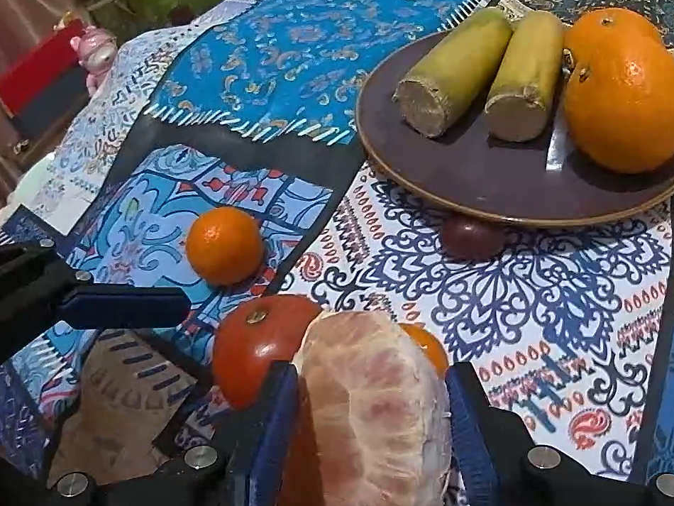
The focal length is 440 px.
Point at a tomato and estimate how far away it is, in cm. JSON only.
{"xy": [264, 331], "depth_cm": 13.9}
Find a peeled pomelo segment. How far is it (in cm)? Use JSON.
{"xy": [370, 447], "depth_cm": 10.5}
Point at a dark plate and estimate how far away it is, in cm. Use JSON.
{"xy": [531, 184], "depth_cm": 19.7}
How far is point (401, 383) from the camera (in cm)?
11.0
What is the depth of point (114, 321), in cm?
15.1
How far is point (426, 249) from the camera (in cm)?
19.6
